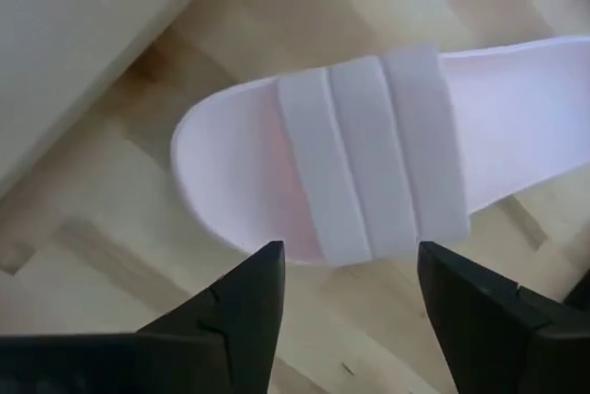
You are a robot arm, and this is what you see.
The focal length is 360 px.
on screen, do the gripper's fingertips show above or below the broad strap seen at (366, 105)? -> below
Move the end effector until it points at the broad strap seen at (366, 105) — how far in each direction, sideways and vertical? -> 0.007 m right and 0.037 m up
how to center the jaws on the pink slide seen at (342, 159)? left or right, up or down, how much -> 0.004 m left and 0.013 m up
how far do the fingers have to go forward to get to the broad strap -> 0.069 m
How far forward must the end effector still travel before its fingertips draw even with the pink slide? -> 0.067 m
